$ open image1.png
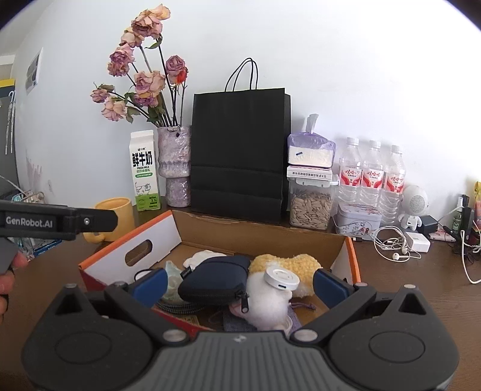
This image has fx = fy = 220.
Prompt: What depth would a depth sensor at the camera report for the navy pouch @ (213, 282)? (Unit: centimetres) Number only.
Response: 22.0

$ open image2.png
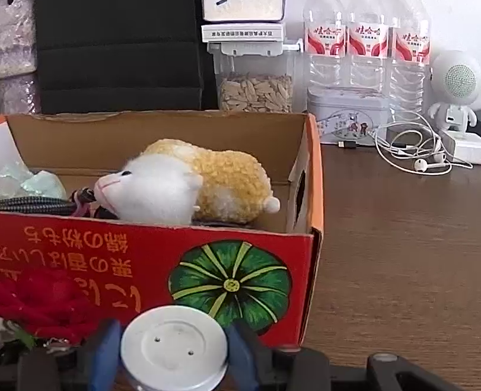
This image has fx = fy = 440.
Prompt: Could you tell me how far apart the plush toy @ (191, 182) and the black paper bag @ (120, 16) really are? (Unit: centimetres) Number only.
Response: 39.7

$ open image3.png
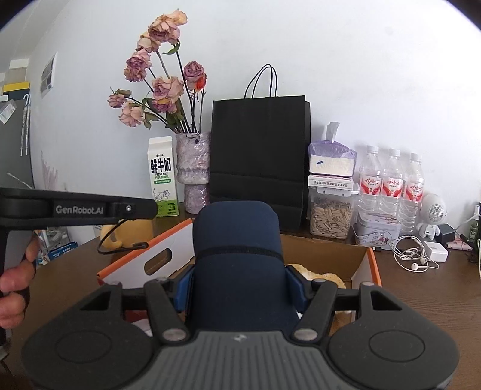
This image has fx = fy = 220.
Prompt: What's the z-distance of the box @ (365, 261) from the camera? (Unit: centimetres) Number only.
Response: 29.7

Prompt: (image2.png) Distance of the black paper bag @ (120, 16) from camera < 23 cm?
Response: No

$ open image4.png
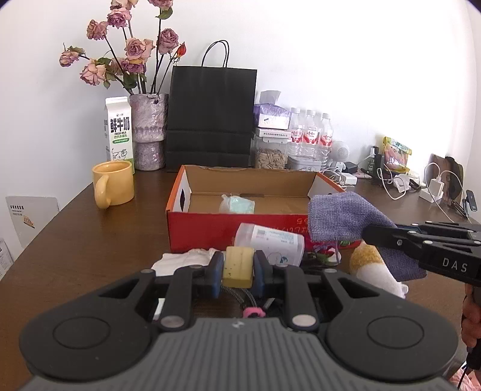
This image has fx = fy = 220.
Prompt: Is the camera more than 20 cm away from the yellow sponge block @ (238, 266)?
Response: No

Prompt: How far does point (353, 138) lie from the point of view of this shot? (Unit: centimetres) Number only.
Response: 80.8

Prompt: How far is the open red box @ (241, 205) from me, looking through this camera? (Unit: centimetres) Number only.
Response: 36.4

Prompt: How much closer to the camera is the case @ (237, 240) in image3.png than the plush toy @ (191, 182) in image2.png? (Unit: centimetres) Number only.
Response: 14.0

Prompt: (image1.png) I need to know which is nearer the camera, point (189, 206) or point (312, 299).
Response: point (312, 299)

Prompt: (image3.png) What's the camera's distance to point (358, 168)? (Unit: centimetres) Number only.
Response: 51.0

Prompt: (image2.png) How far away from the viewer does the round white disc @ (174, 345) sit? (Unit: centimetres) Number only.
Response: 12.4

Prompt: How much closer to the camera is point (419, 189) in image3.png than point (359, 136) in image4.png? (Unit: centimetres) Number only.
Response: 38.2

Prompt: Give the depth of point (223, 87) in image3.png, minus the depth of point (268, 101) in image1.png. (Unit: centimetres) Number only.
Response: 14.2

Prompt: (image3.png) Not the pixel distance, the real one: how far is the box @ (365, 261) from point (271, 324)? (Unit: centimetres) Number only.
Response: 27.0

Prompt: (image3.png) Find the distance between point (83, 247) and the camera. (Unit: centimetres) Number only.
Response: 44.5

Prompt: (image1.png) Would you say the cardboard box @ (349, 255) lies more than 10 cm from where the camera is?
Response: Yes

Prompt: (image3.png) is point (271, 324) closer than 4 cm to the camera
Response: No

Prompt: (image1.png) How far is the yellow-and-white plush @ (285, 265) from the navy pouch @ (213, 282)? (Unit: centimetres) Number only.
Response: 9.6

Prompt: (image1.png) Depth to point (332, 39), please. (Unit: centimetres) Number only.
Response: 42.3

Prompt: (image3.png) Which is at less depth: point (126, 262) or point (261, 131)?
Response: point (126, 262)

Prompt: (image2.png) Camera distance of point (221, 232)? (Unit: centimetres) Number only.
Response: 19.2

